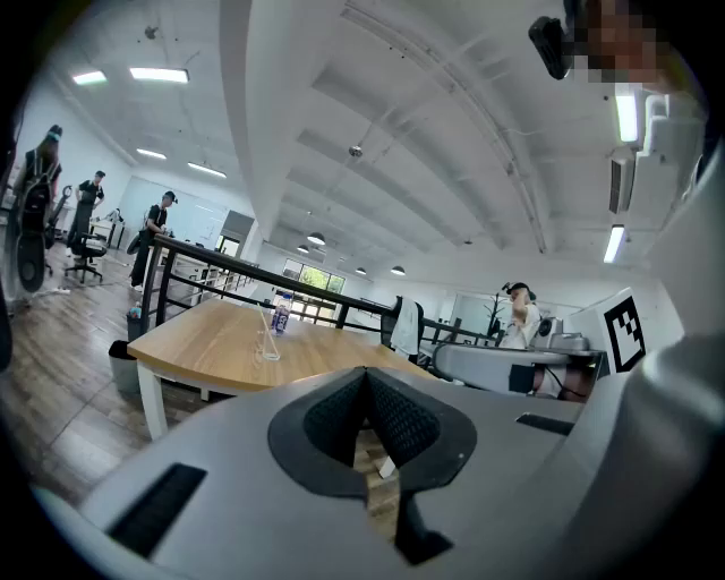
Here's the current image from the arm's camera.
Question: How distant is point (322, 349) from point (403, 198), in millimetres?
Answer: 4427 mm.

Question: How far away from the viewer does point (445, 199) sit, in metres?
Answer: 3.677 m.

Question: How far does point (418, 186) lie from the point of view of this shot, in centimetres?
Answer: 356.7 cm.

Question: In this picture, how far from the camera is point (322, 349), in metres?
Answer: 0.819 m.

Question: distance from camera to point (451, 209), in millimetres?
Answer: 3917 mm.

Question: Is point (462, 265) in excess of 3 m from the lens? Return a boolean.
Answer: True

